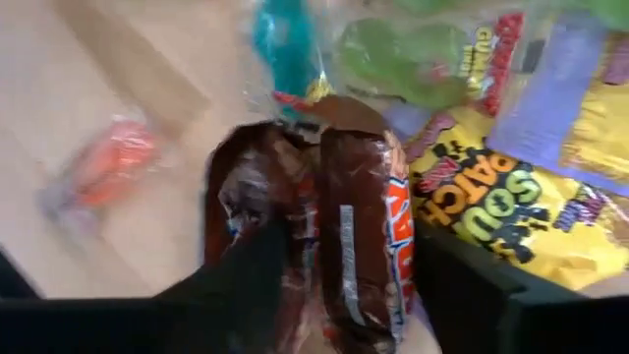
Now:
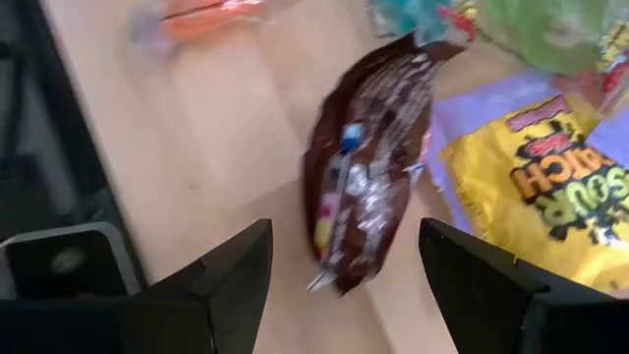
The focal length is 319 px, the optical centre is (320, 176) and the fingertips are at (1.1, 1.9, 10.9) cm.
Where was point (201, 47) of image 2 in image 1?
[122, 204]
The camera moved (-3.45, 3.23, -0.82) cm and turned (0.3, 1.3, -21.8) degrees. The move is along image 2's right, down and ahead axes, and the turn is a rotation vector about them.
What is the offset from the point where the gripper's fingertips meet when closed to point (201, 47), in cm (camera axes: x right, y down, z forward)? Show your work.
In image 1: (122, 204)
Lens distortion: small
Without the rotation = (122, 204) rotated by (-0.3, -1.3, 21.8) degrees = (116, 128)
Shift in x = 116 - 201 = -85 px
Pixels from centre = 116 - 320 = -204 px
Depth = (focal length * move right - pixels from centre * move ahead) / shift = (319 * (-3.45) - (-204) * (-0.82)) / (-85) = (-1100.55 - 167.28) / (-85) = -1267.83 / (-85) = 14.9 cm
Right of the camera = (x - centre x) * depth / focal length = (201 - 320) * 14.9 / 319 = -5.6 cm
Down from the camera = (y - centre y) * depth / focal length = (47 - 176) * 14.9 / 319 = -6.0 cm
From the fingertips = (right, down, depth) - fingertips = (-5.6, -6.0, 14.9) - (1.1, 1.9, 10.9) = (-6.7, -7.9, 4.0) cm
Between the fingers? no
